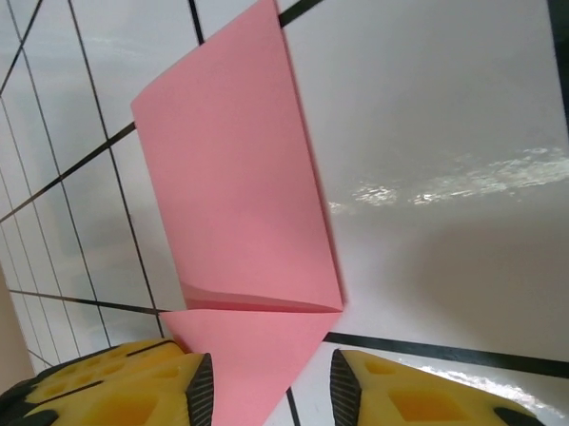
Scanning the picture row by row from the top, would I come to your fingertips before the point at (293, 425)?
Yes
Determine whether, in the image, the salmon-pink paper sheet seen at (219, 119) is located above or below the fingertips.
Above
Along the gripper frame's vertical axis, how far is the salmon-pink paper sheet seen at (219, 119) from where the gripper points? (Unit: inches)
1.9 in up
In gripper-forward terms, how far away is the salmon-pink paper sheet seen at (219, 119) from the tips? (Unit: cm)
Around 7.6 cm
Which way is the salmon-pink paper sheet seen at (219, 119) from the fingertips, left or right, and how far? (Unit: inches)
0.8 in left
